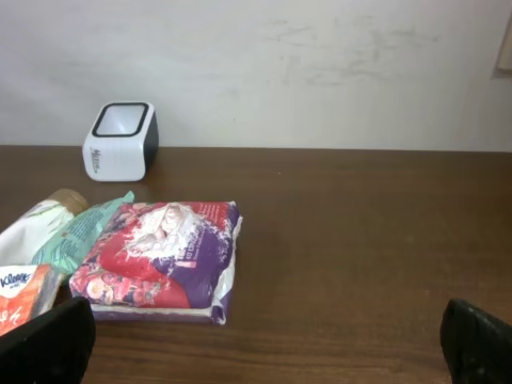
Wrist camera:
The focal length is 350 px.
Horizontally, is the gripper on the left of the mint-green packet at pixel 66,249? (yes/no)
No.
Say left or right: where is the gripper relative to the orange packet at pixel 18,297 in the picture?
Right.
